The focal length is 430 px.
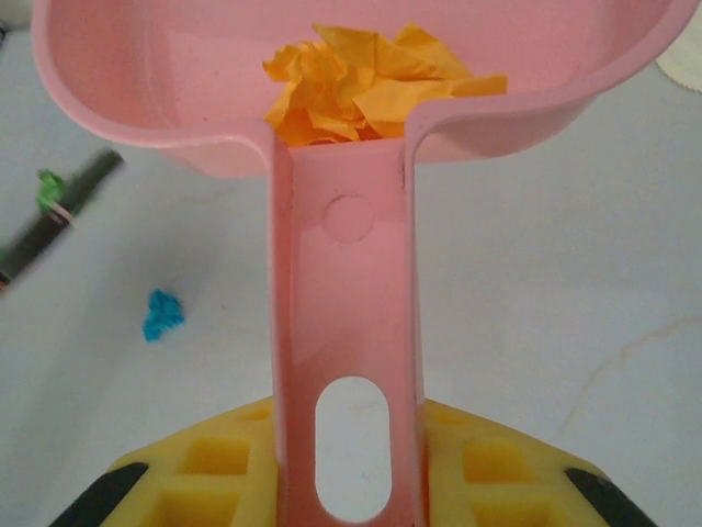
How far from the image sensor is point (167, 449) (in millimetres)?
69

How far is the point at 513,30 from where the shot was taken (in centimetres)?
10.9

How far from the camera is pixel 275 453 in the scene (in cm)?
6.9

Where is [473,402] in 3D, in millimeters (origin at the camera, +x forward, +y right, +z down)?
(336, 97, 108)

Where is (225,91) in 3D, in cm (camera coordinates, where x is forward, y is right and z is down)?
(11.7, -3.4, -4.7)

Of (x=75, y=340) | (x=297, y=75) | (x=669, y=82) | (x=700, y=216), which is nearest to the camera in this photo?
(x=297, y=75)

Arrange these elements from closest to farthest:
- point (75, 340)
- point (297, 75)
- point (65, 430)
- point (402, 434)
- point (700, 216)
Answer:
point (402, 434)
point (297, 75)
point (700, 216)
point (65, 430)
point (75, 340)

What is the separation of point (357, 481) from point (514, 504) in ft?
1.032

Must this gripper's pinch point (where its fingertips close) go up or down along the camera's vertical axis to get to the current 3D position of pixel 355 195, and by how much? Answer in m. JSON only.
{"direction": "up", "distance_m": 0.046}

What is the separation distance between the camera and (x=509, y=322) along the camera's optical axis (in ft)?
1.133

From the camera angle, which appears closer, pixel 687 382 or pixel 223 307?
pixel 687 382

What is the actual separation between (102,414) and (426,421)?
449 millimetres

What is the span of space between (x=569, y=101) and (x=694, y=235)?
1.144ft

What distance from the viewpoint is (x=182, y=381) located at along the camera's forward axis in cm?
41.0

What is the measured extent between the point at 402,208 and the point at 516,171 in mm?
344

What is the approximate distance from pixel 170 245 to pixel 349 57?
16.24 inches

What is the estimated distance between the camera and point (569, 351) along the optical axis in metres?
0.327

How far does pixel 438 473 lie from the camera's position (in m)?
0.065

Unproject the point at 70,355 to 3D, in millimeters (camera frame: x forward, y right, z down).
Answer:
(456, -297, 98)

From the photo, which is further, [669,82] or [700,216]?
[669,82]

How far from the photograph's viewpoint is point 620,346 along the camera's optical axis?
12.56 inches

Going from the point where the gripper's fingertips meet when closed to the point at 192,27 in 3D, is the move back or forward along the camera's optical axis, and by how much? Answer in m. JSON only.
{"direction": "forward", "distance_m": 0.027}

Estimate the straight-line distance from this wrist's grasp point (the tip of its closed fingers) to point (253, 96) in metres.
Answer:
0.086

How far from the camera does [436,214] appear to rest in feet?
1.278

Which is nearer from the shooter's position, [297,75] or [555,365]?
[297,75]

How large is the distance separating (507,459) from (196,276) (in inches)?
16.22

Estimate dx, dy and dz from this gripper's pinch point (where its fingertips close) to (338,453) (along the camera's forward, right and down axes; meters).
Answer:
(0.258, -0.010, 0.122)
